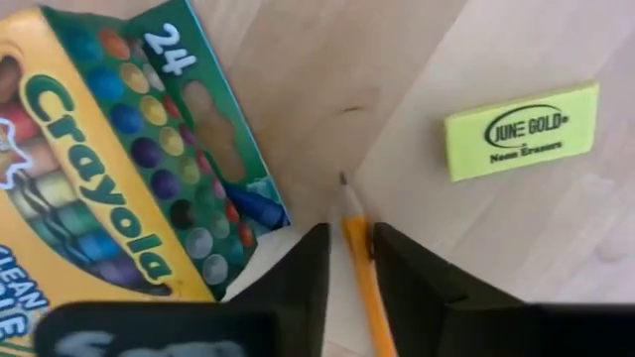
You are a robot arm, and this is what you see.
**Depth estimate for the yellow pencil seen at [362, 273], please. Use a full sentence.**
The camera is separated from the yellow pencil seen at [362, 273] by 112 millimetres.

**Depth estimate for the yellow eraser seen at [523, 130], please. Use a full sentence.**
The camera is separated from the yellow eraser seen at [523, 130] by 95 millimetres.

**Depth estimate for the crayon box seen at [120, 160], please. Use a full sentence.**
The camera is separated from the crayon box seen at [120, 160] by 66 millimetres.

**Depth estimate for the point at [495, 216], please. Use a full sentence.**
The camera is separated from the point at [495, 216] by 111 millimetres.

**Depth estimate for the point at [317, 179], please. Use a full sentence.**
The camera is separated from the point at [317, 179] by 102 millimetres.

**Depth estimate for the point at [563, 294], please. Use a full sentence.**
The camera is separated from the point at [563, 294] by 125 millimetres.

